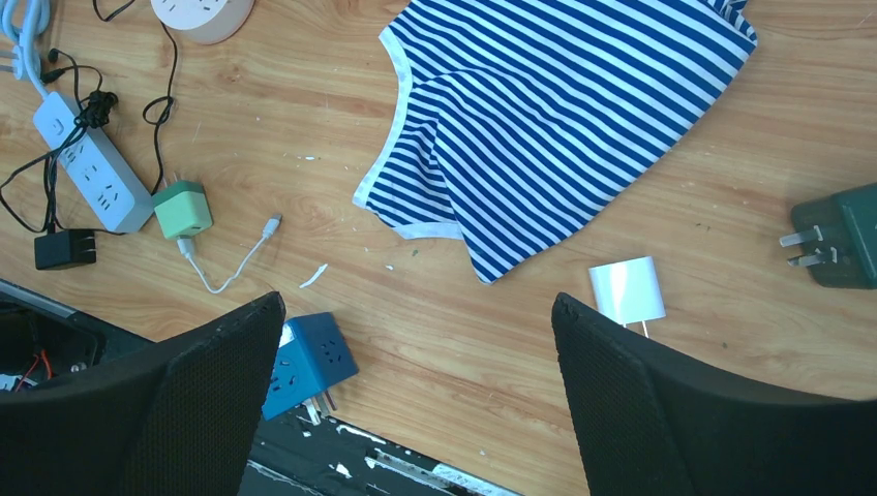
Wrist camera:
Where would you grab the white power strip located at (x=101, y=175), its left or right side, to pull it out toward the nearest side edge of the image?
left
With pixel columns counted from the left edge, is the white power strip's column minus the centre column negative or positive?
negative
